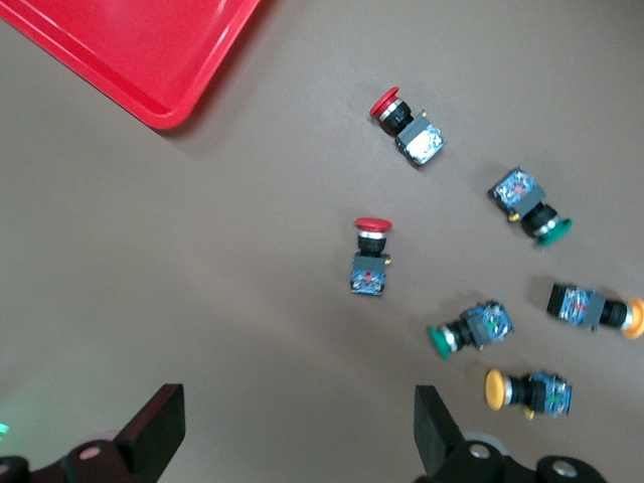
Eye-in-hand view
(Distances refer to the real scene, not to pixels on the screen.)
the spot at (392, 81) → the spot at (314, 340) length: 11.6 inches.
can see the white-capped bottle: No.
the red buttons at (370, 258) / the spot at (93, 21) distance: 16.1 inches.
yellow buttons (x, y): (527, 392)
